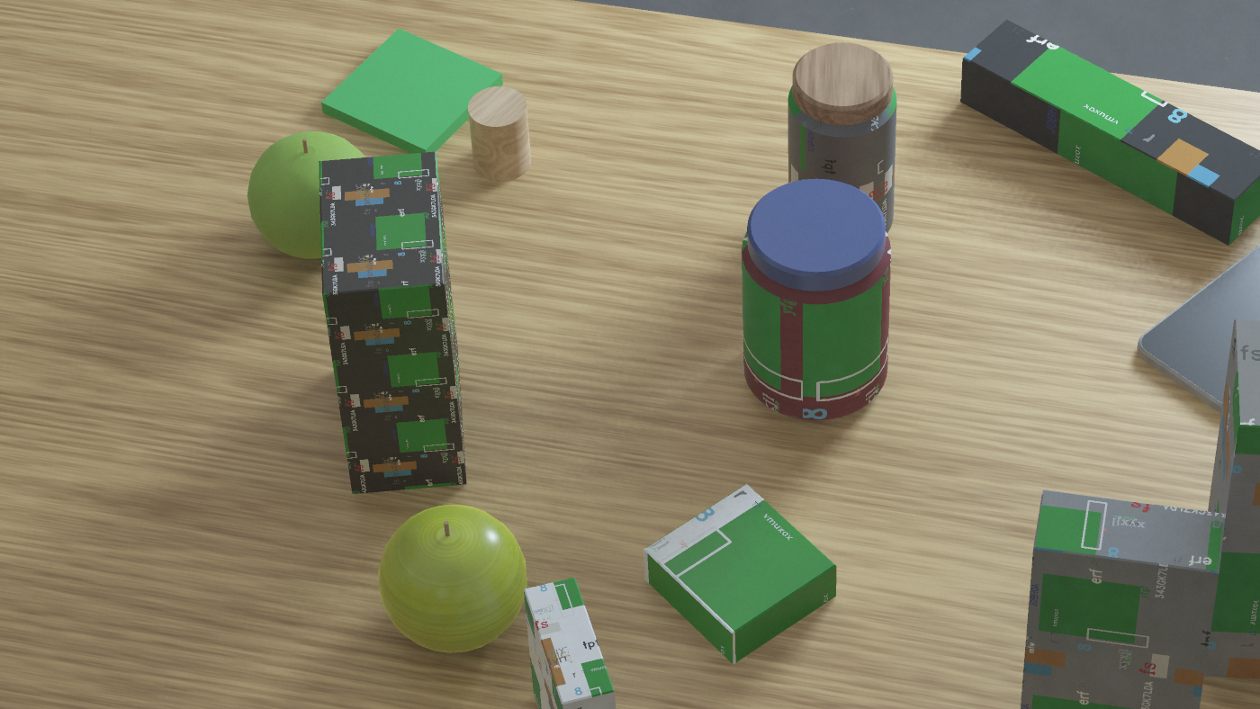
the jar located at 815,300 depth	1.84 metres.
measured depth of point 1109,181	2.04 metres.
depth at the tile located at 409,93	2.10 metres.
distance from the box located at 1114,130 to the cylinder located at 499,133	0.37 metres.
depth at the cylinder located at 499,133	2.03 metres.
